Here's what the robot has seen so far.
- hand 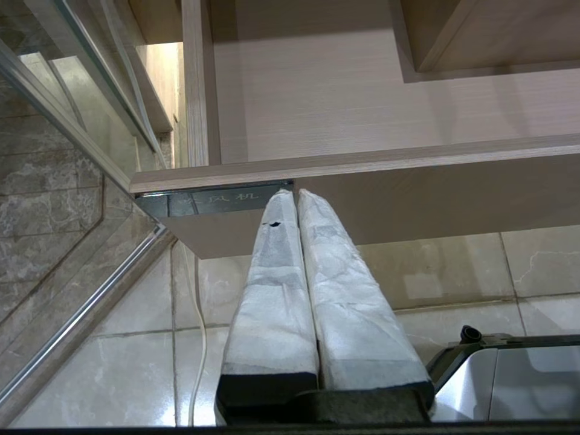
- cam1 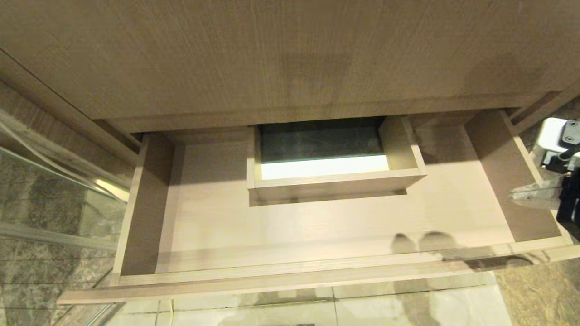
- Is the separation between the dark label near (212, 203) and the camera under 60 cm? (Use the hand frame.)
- Yes
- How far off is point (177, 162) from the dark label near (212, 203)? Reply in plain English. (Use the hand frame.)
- Approximately 43 cm.
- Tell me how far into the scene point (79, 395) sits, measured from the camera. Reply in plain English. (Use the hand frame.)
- That's 57 cm.
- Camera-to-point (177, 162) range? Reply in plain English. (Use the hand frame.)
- The depth is 66 cm.
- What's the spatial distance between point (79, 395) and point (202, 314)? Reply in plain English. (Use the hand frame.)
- I get 22 cm.
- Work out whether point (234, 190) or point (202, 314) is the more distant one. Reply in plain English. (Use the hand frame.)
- Point (202, 314).
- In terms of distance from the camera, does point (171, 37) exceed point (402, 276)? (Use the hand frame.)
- No
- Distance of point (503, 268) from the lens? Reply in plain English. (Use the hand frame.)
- Maybe 70 cm.
